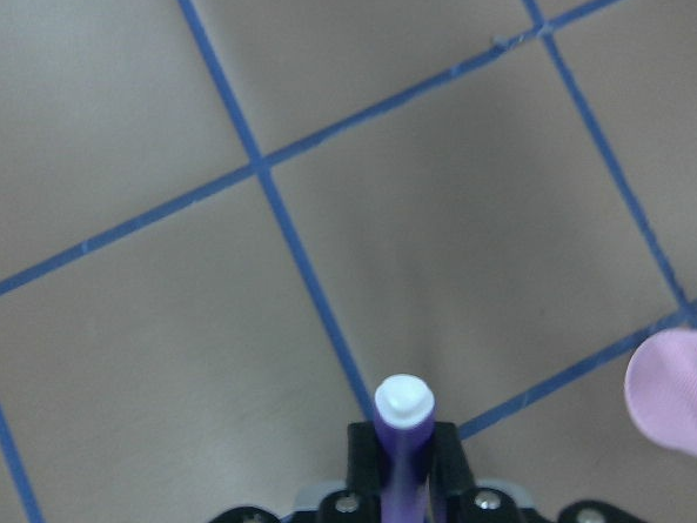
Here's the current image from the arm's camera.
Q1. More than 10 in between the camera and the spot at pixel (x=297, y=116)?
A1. Yes.

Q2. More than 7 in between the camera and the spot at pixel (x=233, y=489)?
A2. Yes.

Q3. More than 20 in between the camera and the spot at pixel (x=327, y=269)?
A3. No.

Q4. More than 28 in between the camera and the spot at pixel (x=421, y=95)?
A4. No.

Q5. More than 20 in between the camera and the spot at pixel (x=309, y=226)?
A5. No.

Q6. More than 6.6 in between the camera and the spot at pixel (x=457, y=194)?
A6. Yes.

